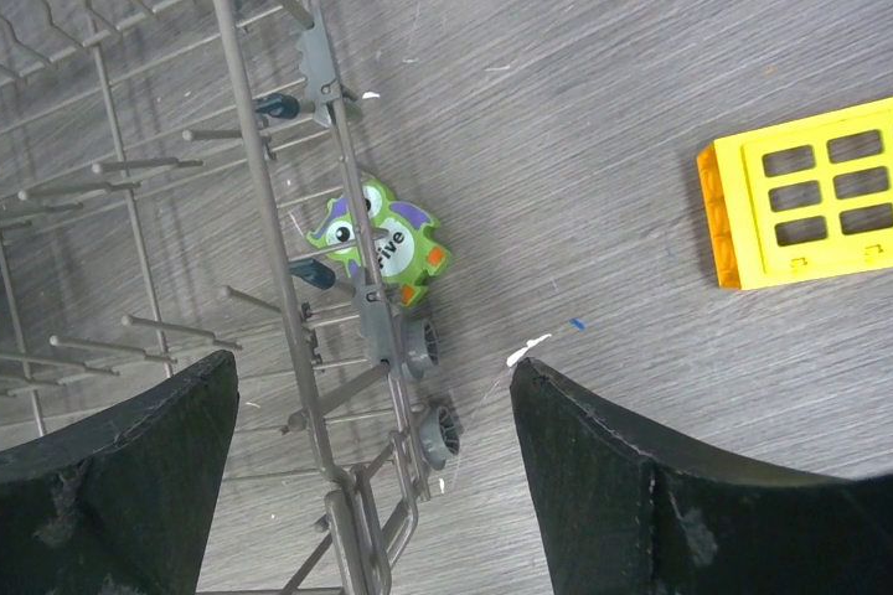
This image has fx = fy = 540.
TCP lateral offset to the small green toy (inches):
0.8 to the right
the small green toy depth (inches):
10.9
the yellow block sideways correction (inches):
6.7 to the right
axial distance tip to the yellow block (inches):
3.5
